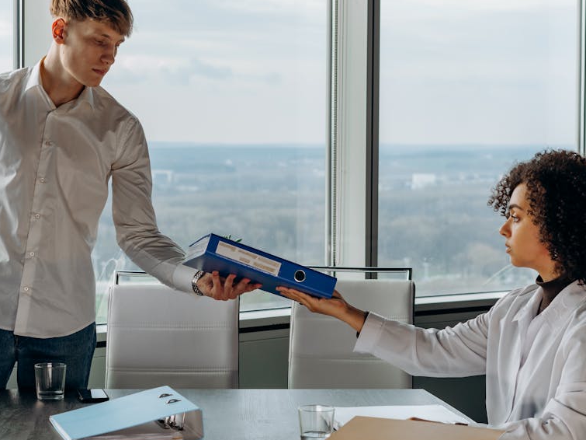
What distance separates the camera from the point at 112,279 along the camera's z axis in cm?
265

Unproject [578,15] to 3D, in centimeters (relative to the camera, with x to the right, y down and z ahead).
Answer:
(164, -117, 437)

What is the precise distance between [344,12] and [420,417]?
2.38 metres

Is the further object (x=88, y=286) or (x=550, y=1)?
(x=550, y=1)

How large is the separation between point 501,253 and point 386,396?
238 centimetres

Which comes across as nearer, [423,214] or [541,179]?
[541,179]

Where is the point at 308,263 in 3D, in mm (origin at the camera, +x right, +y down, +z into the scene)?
(77, 217, 3742)

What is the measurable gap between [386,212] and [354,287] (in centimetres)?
126

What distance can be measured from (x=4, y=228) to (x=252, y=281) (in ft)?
2.31

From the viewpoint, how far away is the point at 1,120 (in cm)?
206

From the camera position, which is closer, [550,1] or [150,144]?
[150,144]

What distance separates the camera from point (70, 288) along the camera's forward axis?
2086 mm

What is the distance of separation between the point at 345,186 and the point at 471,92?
0.92 meters

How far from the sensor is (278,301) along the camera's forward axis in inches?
145

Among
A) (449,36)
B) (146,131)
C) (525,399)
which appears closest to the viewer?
(525,399)

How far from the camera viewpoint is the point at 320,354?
8.64 feet

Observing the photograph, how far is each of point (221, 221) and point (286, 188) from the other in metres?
0.37

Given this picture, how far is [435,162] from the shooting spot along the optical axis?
401 centimetres

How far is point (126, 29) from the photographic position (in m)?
2.12

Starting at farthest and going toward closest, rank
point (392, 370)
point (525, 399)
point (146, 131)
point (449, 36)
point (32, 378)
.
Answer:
1. point (449, 36)
2. point (146, 131)
3. point (392, 370)
4. point (32, 378)
5. point (525, 399)

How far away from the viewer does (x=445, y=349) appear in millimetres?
2028

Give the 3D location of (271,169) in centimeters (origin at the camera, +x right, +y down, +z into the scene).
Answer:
(-11, -24, 366)

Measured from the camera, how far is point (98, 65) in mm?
2081
